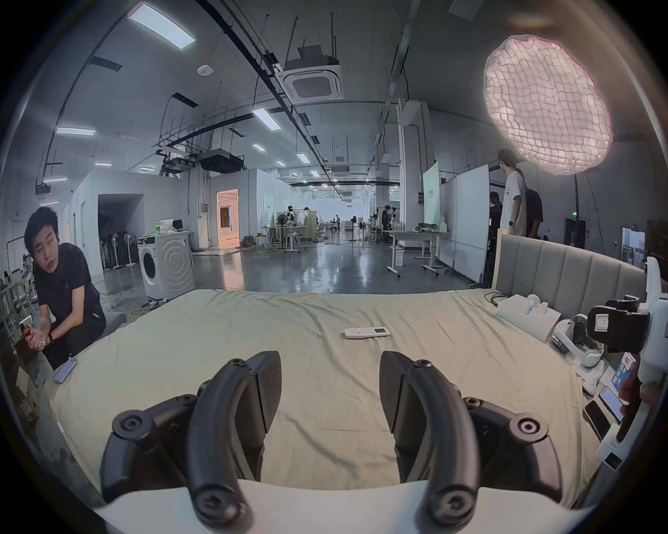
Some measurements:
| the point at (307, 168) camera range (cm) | 707.8 |
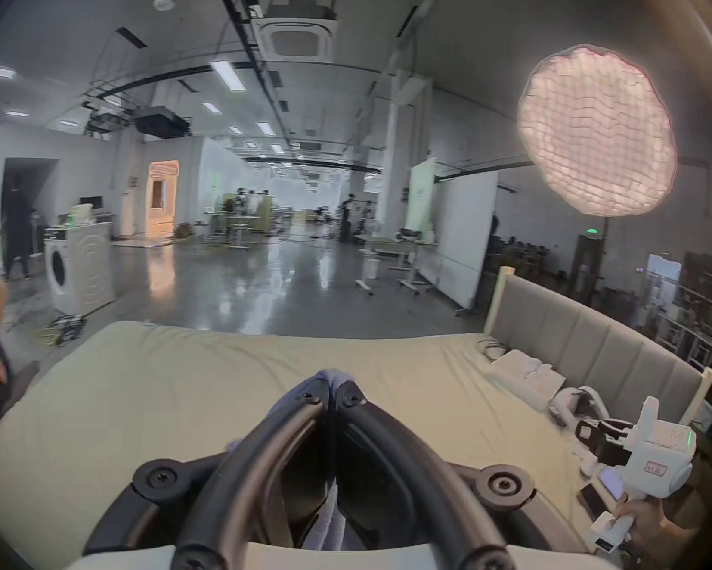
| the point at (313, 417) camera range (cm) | 7.7 |
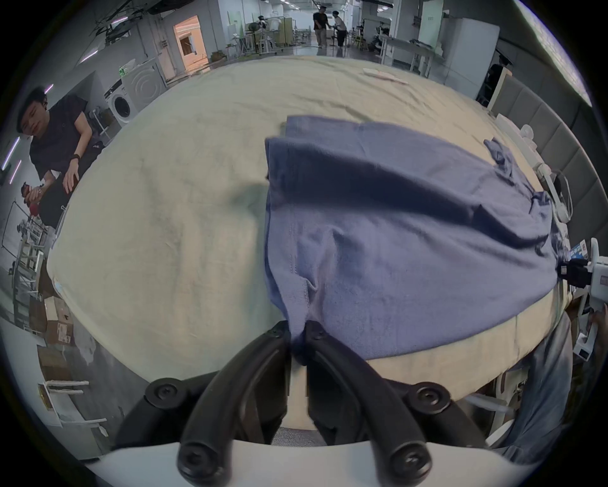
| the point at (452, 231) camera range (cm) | 14.0 |
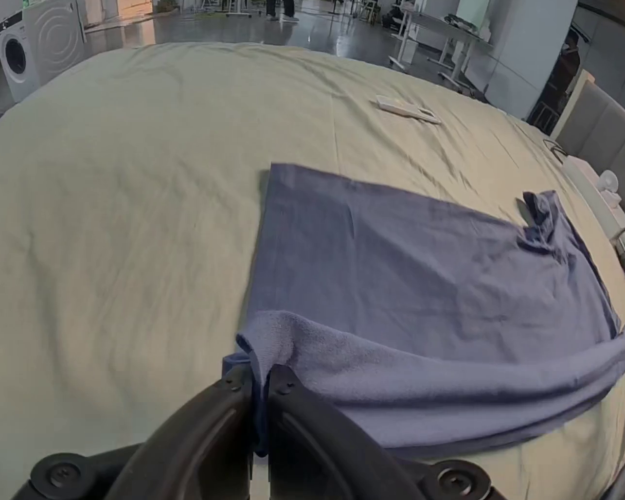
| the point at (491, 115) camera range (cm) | 76.5 |
